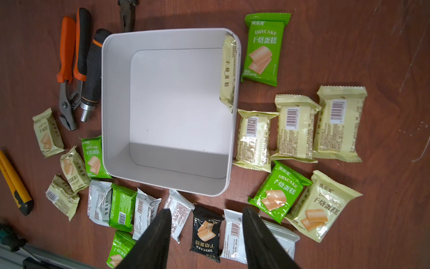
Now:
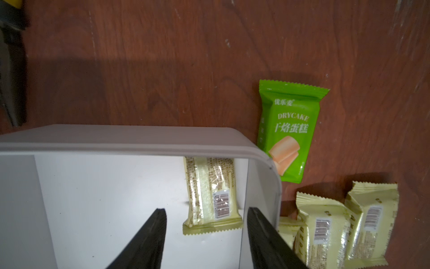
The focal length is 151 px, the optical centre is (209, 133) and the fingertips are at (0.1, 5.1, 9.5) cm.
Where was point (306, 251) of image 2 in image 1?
[280, 134]
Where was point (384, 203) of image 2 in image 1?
[348, 99]
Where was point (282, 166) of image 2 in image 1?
[260, 68]
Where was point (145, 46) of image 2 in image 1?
[186, 6]
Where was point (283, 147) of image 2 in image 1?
[260, 54]
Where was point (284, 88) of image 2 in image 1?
[259, 16]
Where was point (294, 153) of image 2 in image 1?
[268, 58]
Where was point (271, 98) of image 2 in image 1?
[250, 21]
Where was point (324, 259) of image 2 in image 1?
[295, 142]
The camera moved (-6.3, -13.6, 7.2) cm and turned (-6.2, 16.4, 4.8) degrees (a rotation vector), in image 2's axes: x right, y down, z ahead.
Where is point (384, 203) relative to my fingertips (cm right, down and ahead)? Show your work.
In image 1: (348, 99)
Lens distortion: small
Corrected for the turn = (348, 99) rotated by (6.2, -16.4, -4.8) degrees = (283, 81)
Parallax in y = 81 − 203 = -122 px
Pixels from centre = 81 − 133 = -52 px
Depth = (focal length × move down − pixels from centre × move ahead) / parallax = (151 × (-13.6) − (-52) × 7.2) / (-122) = (-2053.6 − (-374.4)) / (-122) = -1679.2 / (-122) = 13.8 cm
Right of the camera ≈ 16.1 cm
Down from the camera ≈ 6.0 cm
Offset = (right, down, depth) − fingertips = (16.1, 6.0, 13.8) − (0.1, 5.1, 9.5) = (16.0, 0.9, 4.3) cm
Between the fingers? no
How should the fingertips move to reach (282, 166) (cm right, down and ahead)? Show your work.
In image 1: (260, 68)
Lens distortion: small, but non-square pixels can throw off triangulation
Depth by eye ≈ 13.4 cm
Right of the camera = (x − centre x) × depth / focal length = (282 − 209) × 13.4 / 151 = 6.5 cm
Down from the camera = (y − centre y) × depth / focal length = (166 − 133) × 13.4 / 151 = 2.9 cm
Offset = (right, down, depth) − fingertips = (6.5, 2.9, 13.4) − (0.1, 5.1, 9.5) = (6.4, -2.2, 3.9) cm
Between the fingers? no
